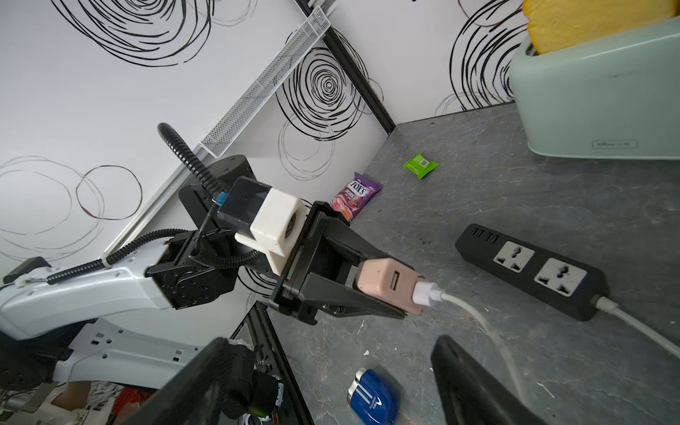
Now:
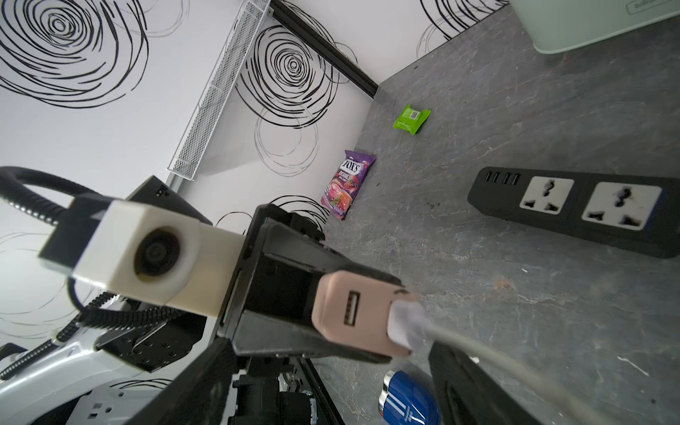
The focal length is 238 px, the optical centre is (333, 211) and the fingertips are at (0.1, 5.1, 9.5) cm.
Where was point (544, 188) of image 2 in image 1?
[513, 251]
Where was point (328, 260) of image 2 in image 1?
[373, 251]
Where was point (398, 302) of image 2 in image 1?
[420, 282]
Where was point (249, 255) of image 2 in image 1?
[307, 236]
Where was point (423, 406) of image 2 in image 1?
[386, 398]
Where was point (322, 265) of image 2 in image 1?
[367, 253]
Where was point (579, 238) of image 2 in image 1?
[529, 294]
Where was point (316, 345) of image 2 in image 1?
[362, 301]
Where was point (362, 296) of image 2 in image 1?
[400, 275]
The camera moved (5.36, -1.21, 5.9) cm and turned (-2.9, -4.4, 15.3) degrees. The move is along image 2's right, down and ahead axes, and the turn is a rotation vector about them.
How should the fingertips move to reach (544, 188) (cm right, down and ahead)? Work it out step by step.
Match in image 1: (513, 251)
Lens distortion: small
Without the rotation = (513, 251) rotated by (2.9, 4.4, -15.3) degrees = (546, 187)
Shift in x = 546 - 544 = 2 px, too small to triangulate
Estimated depth ≈ 23.5 cm
Right of the camera ≈ 20.9 cm
Down from the camera ≈ -2.1 cm
Offset = (right, down, depth) - fingertips = (20.9, -2.1, 23.5) - (0.1, 5.1, 9.5) = (20.8, -7.2, 14.0) cm
Between the fingers? no
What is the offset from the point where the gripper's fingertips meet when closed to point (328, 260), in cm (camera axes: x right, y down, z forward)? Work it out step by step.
Match in image 1: (373, 251)
Lens distortion: small
Without the rotation = (373, 251) rotated by (2.9, 4.4, -15.3) degrees = (399, 225)
Shift in x = 399 - 328 = 71 px
Pixels from centre = 399 - 333 = 66 px
Depth = (focal length × move right - pixels from centre × move ahead) / shift = (238 × 5.36 - 66 × 5.9) / 71 = (1275.68 - 389.4) / 71 = 886.28 / 71 = 12.5 cm
Right of the camera ≈ -0.3 cm
Down from the camera ≈ 2.4 cm
Offset = (right, down, depth) - fingertips = (-0.3, 2.4, 12.5) - (0.1, 5.1, 9.5) = (-0.4, -2.7, 3.0) cm
Between the fingers? no
